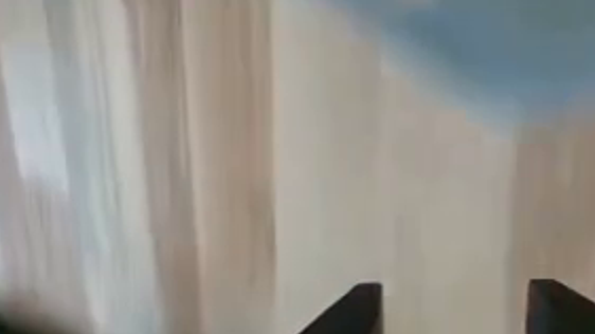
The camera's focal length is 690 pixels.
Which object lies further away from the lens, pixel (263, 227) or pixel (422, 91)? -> pixel (263, 227)
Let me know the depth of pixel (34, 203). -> 370 millimeters
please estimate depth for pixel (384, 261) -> 228 millimeters
